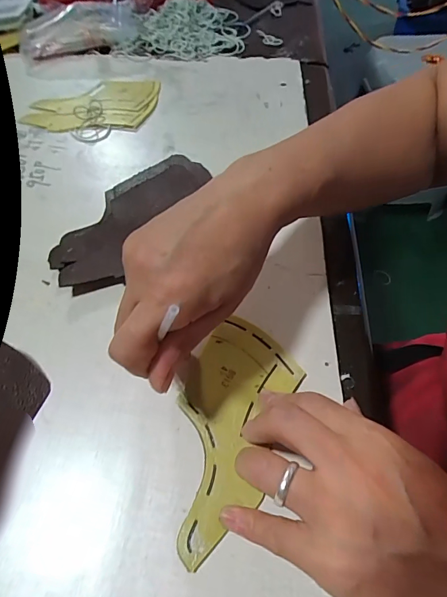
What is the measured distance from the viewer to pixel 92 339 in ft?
0.937

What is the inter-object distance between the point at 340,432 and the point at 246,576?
9.3cm

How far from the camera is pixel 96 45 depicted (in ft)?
1.753

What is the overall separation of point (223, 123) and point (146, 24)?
0.875ft

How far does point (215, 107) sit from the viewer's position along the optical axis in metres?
0.449

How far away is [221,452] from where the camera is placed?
235 millimetres

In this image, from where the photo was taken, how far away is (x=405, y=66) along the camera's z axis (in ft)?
3.817

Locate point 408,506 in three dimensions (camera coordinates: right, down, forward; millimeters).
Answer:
(81, 91, 166)

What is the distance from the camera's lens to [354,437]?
0.190m

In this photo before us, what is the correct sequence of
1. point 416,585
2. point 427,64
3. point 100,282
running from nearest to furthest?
1. point 416,585
2. point 100,282
3. point 427,64

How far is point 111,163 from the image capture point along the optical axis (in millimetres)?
399

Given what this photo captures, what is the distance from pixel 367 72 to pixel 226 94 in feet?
3.112

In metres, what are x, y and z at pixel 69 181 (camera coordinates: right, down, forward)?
(-0.156, -0.118, 0.381)

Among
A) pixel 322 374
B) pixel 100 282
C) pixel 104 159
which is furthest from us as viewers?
pixel 104 159

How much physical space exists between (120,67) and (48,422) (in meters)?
0.484

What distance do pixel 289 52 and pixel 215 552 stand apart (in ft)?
1.946

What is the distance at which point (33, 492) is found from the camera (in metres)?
0.226

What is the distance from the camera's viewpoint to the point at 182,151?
1.327ft

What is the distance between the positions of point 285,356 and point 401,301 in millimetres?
1115

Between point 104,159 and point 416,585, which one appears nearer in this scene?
point 416,585

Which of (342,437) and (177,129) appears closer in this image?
(342,437)

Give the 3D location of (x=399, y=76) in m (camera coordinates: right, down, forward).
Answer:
(0.566, -0.714, 1.215)
